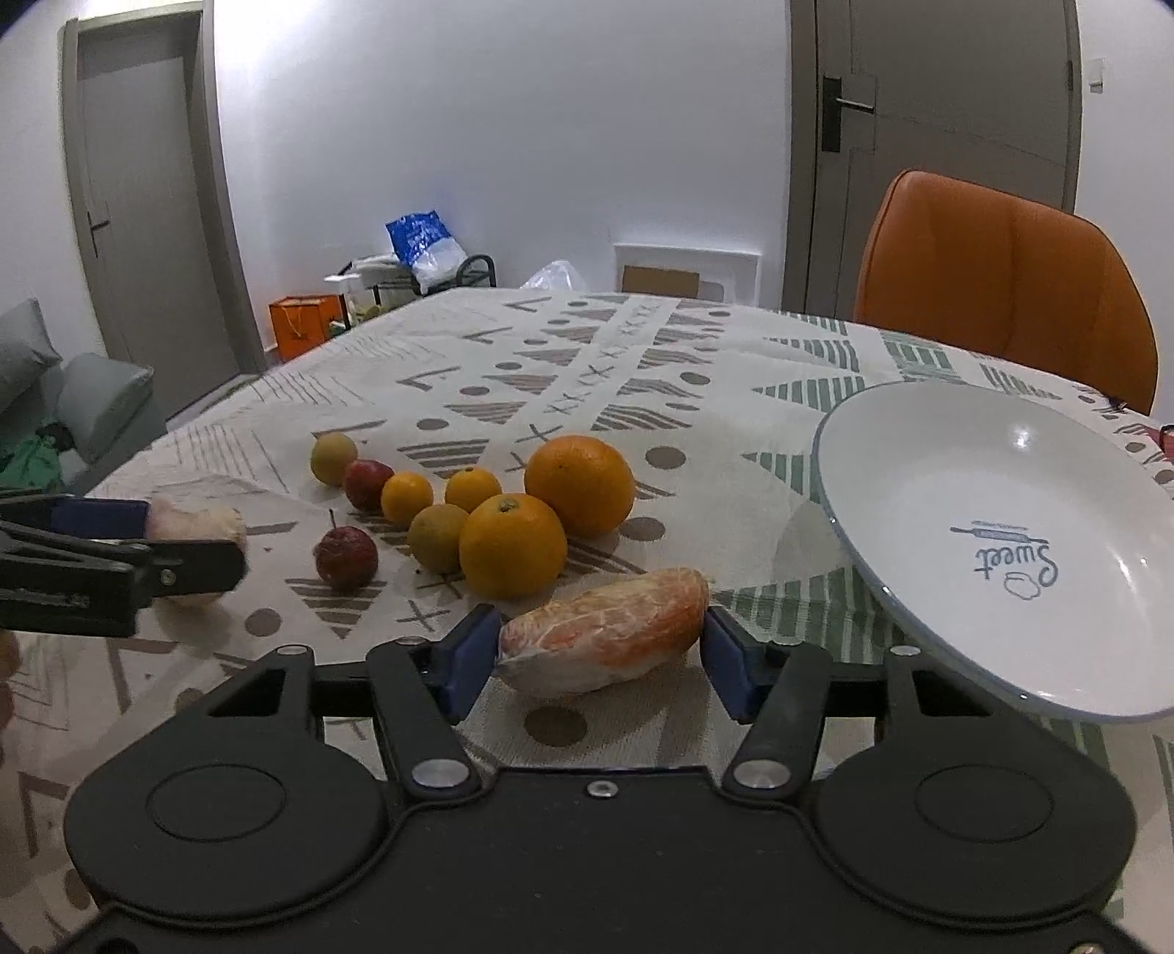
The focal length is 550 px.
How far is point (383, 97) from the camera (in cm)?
154.2
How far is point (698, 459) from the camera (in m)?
0.25
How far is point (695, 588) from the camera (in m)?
0.14
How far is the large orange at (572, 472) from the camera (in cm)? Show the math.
Real size ≈ 4.1 cm
Edges: (544, 444), (622, 521)
Size in the image = √((622 − 544)² + (521 − 444)²) = 110 px
Depth = focal length × real size / size in the image = 550 × 4.1 / 110 = 20.5 cm
